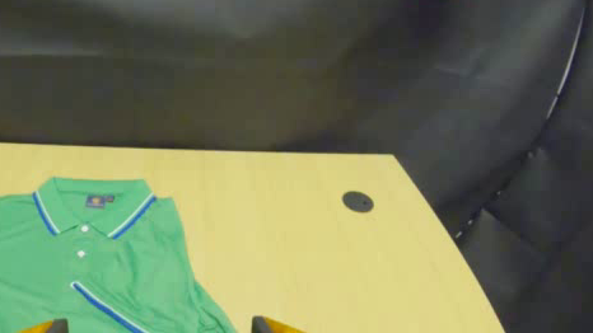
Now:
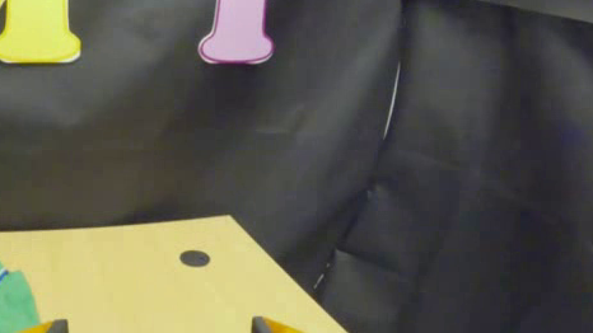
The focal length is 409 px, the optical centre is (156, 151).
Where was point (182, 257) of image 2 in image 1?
[345, 198]
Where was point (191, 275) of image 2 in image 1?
[352, 220]
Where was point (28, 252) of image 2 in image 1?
[178, 175]
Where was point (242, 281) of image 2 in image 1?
[402, 233]
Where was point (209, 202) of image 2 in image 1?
[379, 139]
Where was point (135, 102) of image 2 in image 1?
[318, 20]
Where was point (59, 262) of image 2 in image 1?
[212, 190]
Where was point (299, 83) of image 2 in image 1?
[484, 25]
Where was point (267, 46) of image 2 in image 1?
out of view
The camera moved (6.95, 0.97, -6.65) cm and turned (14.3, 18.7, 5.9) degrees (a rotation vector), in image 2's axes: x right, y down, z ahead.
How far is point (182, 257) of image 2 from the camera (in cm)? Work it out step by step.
Same point in image 1: (345, 198)
Lens distortion: too large to triangulate
Estimated depth ≈ 71.4 cm
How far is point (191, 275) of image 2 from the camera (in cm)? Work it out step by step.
Same point in image 1: (352, 220)
Lens distortion: too large to triangulate
Estimated depth ≈ 66.0 cm
